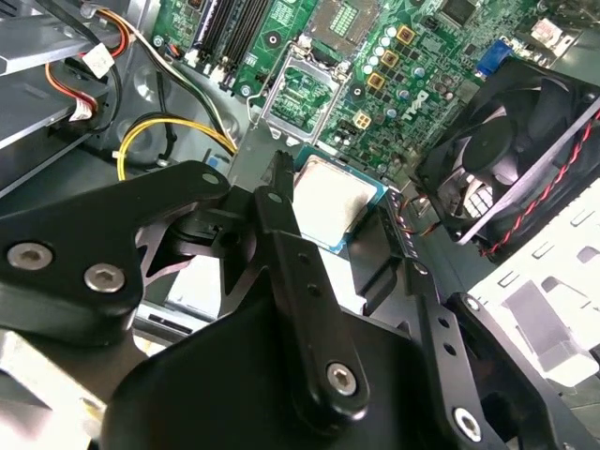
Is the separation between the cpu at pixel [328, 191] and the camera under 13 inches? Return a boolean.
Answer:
True
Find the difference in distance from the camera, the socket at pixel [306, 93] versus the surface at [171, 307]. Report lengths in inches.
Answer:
About 2.8 inches.
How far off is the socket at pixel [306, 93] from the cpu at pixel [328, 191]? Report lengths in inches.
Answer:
About 6.7 inches.
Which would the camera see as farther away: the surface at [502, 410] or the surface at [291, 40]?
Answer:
The surface at [291, 40].
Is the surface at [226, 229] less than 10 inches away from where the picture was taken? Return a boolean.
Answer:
True
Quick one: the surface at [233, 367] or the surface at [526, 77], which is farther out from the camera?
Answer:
The surface at [526, 77].
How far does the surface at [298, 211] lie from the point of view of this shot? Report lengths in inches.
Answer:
About 6.1 inches.
